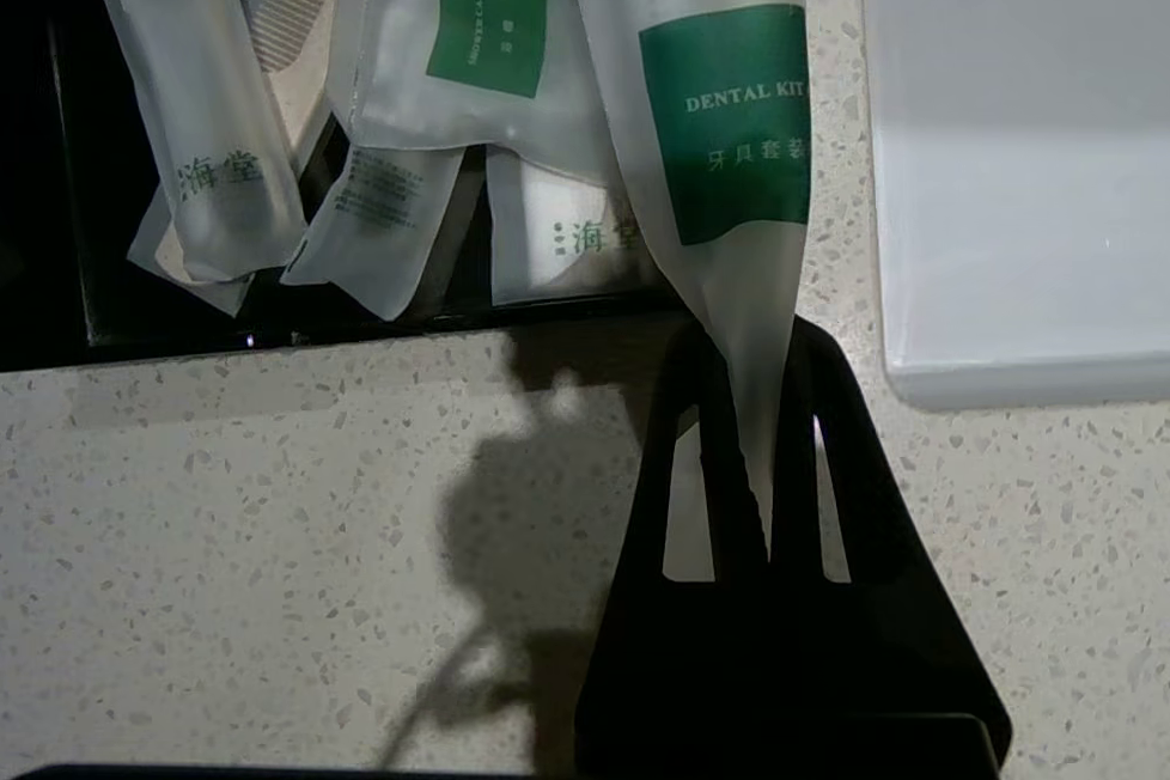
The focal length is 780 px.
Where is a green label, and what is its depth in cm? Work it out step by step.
Position in the image: (724, 58)
Endpoints: (718, 12), (758, 219)
Size in pixels = sqrt((758 - 718)^2 + (219 - 12)^2) = 211 px
True size: about 2.7 cm
Distance from the camera = focal length * true size / size in pixels = 780 * 2.7 / 211 = 10.0 cm
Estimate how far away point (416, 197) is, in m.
0.215
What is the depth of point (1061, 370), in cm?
35.4
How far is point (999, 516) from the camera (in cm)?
23.9
